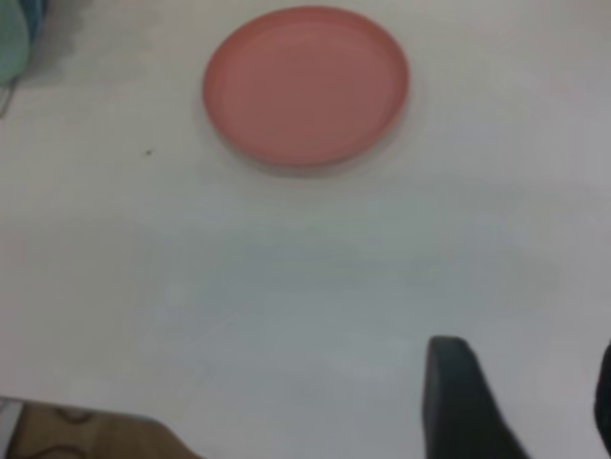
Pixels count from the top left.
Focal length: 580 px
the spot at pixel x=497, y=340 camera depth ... 44.9cm.
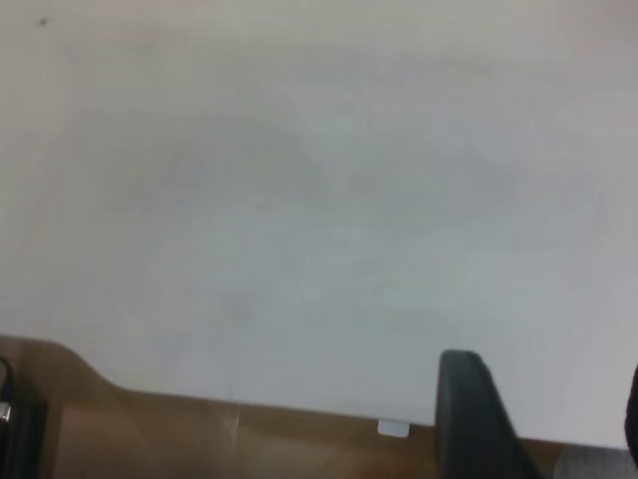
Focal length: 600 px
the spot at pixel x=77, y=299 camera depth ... 41.8cm.
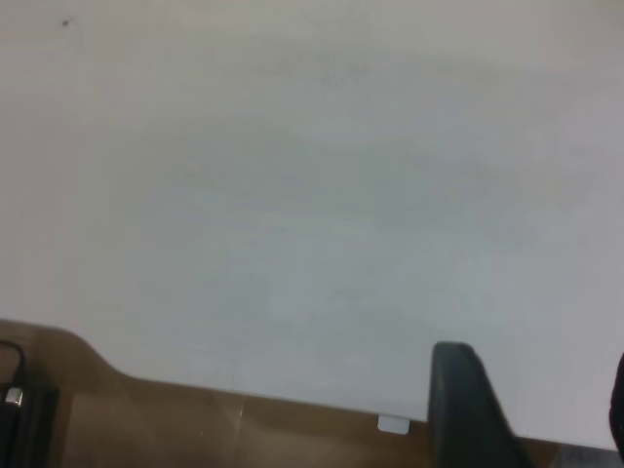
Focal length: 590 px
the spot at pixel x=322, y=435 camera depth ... 124.6cm.
